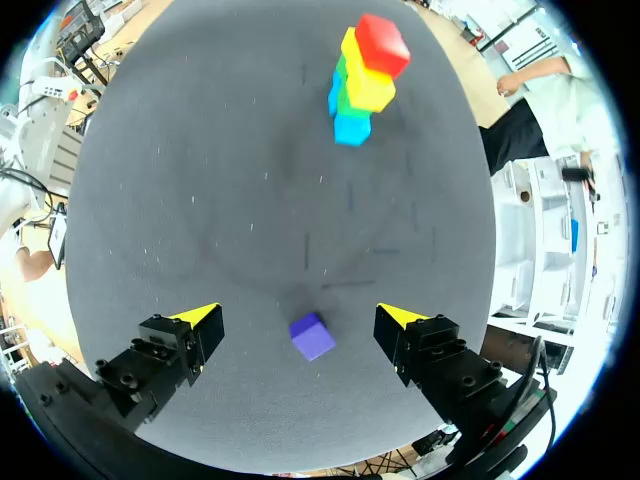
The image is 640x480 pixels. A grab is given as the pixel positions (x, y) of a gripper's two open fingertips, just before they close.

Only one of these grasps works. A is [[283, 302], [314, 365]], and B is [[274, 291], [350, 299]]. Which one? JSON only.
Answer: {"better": "A", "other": "misses"}

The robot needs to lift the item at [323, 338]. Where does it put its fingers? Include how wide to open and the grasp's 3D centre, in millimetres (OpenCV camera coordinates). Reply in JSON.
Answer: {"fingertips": [[287, 344], [332, 317]], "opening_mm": 52, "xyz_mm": [3, 96, 191]}

